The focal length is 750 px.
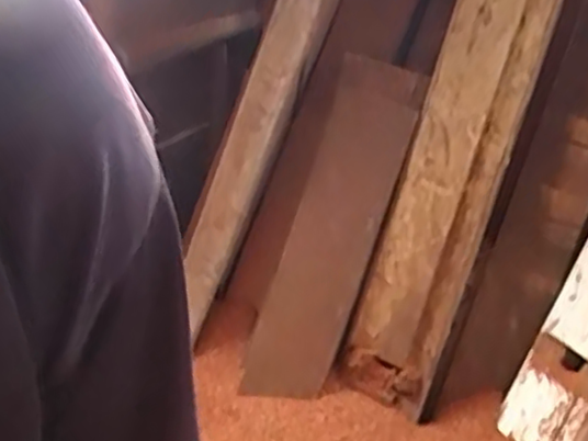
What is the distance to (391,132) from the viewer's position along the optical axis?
3.666ft

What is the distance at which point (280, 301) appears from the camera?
1.173 meters

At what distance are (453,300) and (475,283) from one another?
40 millimetres

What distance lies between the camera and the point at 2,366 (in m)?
0.251

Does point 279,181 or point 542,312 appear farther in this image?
point 279,181

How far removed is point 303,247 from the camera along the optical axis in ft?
3.839

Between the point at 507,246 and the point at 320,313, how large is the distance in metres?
0.296

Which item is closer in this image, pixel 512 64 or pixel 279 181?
pixel 512 64

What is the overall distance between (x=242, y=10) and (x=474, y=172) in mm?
839

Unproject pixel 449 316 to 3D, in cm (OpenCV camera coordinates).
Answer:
(22.6, 14.0, 109.7)

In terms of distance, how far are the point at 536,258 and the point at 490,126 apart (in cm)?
19.3

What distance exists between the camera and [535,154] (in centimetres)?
102.5

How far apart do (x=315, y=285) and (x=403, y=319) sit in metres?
0.146

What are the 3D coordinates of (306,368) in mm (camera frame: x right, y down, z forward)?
(19, 226, 1153)

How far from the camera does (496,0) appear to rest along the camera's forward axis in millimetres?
1014

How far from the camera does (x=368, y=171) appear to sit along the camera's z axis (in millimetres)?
1139

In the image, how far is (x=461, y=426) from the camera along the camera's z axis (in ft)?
3.597

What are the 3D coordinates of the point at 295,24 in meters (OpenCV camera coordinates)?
(0.002, -0.276, 1.063)

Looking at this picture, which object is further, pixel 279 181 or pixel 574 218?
pixel 279 181

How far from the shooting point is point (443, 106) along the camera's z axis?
1.068 metres

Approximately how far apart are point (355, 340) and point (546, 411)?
0.284 metres
